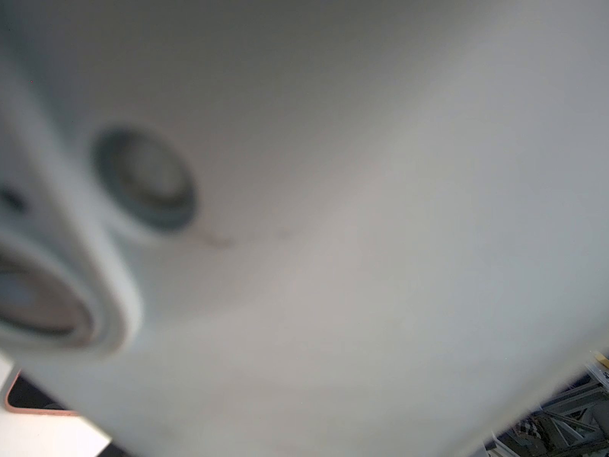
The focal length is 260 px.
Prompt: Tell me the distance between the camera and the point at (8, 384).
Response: From the lens, the point at (8, 384) is about 21.1 cm away.

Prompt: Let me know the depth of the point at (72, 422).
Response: The camera sees the point at (72, 422) at a depth of 22.3 cm.

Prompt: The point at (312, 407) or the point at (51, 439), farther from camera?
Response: Of the point at (312, 407) and the point at (51, 439), the camera is farther from the point at (51, 439).

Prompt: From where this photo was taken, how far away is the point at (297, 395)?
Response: The z-distance from the camera to the point at (297, 395) is 10.8 cm.

